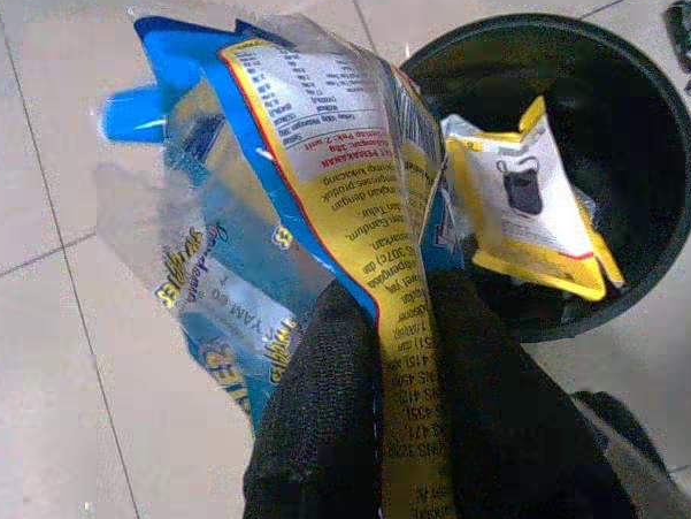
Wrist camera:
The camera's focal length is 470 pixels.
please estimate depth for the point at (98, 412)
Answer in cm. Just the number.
71.1
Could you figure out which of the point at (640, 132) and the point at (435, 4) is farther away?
point at (435, 4)
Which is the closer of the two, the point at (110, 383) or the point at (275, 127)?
point at (275, 127)
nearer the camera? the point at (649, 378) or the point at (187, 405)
point at (649, 378)
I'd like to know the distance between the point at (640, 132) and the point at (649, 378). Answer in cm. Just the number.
32.1
